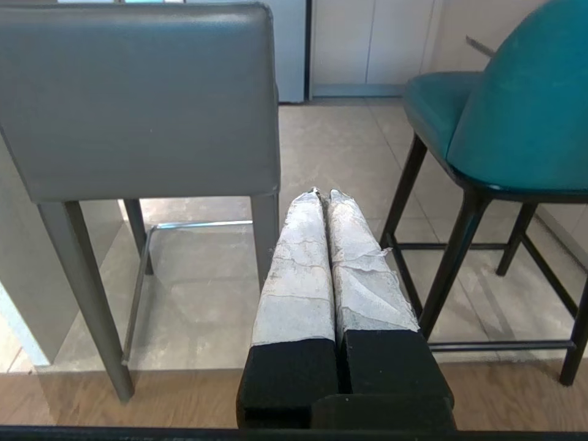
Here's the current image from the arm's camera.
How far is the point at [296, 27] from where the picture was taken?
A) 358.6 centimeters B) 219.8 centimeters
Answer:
B
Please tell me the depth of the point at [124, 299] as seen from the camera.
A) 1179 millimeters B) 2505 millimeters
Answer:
A
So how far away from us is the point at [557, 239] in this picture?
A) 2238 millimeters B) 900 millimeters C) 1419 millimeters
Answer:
C
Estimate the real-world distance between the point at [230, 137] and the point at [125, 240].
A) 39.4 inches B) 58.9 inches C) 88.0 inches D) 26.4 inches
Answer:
A
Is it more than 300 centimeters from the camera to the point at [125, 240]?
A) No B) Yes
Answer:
A
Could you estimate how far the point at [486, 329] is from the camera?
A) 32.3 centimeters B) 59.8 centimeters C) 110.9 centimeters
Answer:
C
